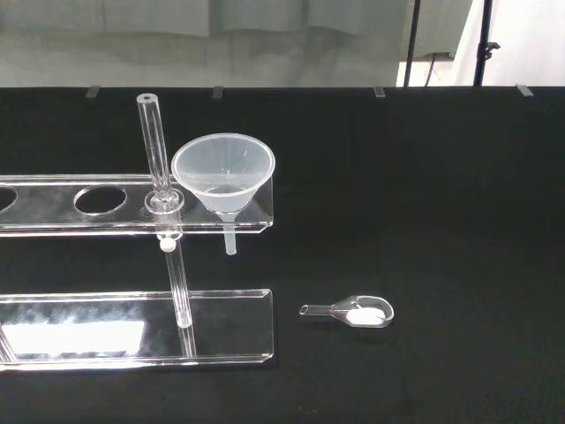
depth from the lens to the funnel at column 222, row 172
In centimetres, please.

approximately 50.7 centimetres

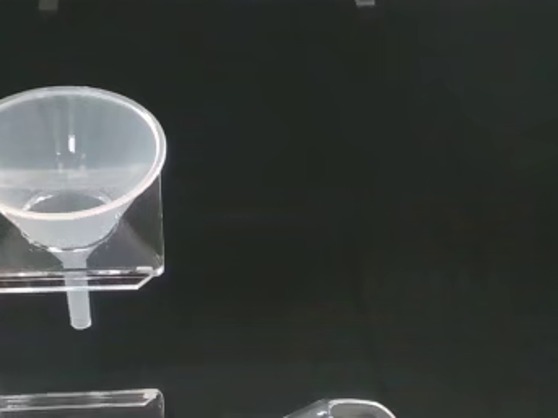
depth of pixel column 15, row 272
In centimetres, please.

approximately 41.8 centimetres

